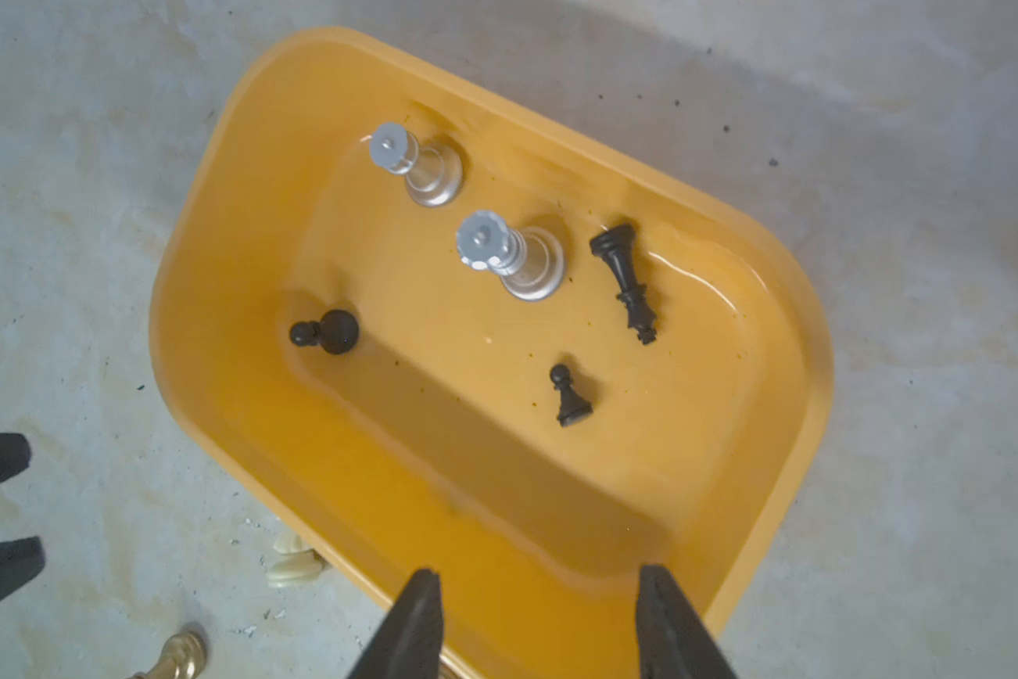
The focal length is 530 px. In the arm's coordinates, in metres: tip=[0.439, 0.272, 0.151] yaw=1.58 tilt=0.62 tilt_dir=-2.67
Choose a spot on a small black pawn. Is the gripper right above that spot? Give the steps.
Small black pawn: at (334, 332)
Going straight down, the gripper lands at: (641, 430)
Error right in the image ≈ -0.145 m
Error up in the image ≈ 0.036 m
Image right, in the arm's axes = (cos(yaw), sin(yaw)) = (cos(1.58), sin(1.58)) = (-0.009, 1.000)
Image up, in the arm's axes = (-sin(yaw), cos(yaw)) = (-1.000, -0.009)
Move = error right × image right + error up × image up = -0.145 × (-0.009, 1.000) + 0.036 × (-1.000, -0.009) = (-0.035, -0.145) m
New position = tip + move = (0.439, 0.272) + (-0.035, -0.145) = (0.404, 0.127) m
Distance to move = √((-0.035)² + (-0.145)²) = 0.149 m
Lined up (within 0.02 m)? 0.149 ≥ 0.02, so no
